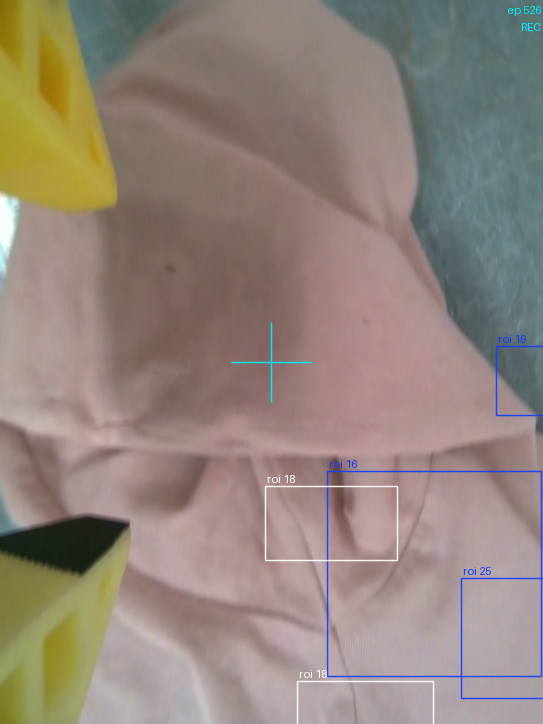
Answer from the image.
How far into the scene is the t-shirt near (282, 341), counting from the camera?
13.2 cm
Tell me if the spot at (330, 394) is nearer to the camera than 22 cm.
yes
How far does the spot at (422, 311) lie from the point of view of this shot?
14.1 cm
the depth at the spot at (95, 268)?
13.0 cm
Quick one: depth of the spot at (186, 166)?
13.3 cm
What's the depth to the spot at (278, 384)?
13.3 cm
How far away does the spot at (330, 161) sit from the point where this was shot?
14.6 cm
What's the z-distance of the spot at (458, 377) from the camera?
14.2 cm
